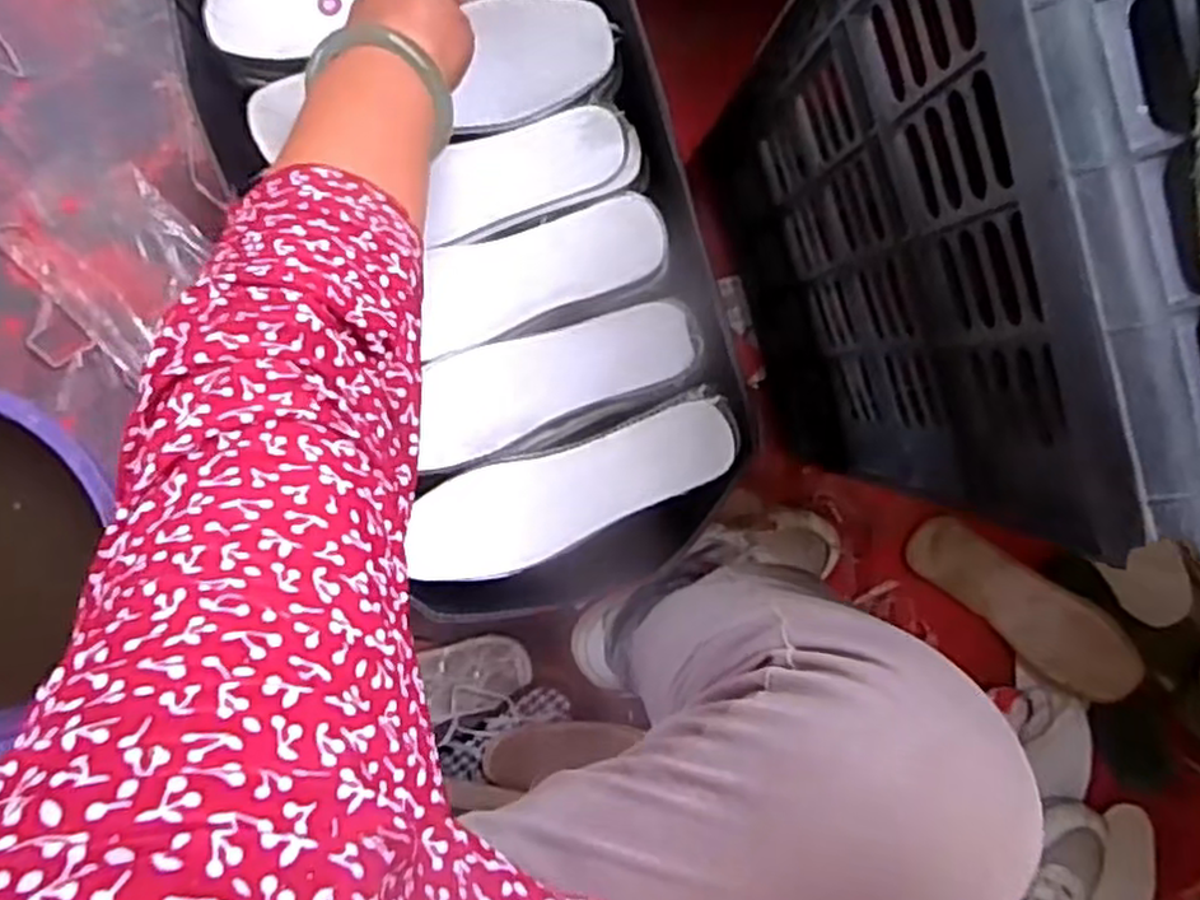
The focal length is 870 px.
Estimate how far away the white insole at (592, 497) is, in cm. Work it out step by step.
Endpoints: (404, 551), (739, 441)
Physical size ≈ 23.6 cm
Size in the image = √((739 - 404)² + (551 - 441)²) = 353 px
Depth = focal length × physical size / size in the image = 870 × 23.6 / 353 = 58.2 cm
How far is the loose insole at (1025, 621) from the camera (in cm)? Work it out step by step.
Endpoints: (908, 539), (1140, 685)
Physical size ≈ 24.1 cm
Size in the image = √((1140 - 908)² + (685 - 539)²) = 274 px
Depth = focal length × physical size / size in the image = 870 × 24.1 / 274 = 76.5 cm
